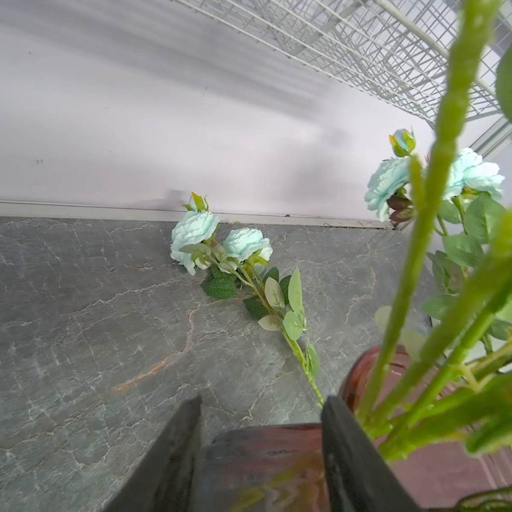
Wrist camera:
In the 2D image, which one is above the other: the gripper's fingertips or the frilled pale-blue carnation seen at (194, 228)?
The frilled pale-blue carnation seen at (194, 228)
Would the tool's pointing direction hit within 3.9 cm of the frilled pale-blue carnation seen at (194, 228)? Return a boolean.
False
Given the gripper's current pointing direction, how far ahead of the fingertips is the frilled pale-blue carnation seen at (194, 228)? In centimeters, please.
About 24.2 cm
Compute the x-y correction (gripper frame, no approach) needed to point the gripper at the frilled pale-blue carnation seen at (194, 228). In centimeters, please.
6.9 cm left, 3.7 cm down
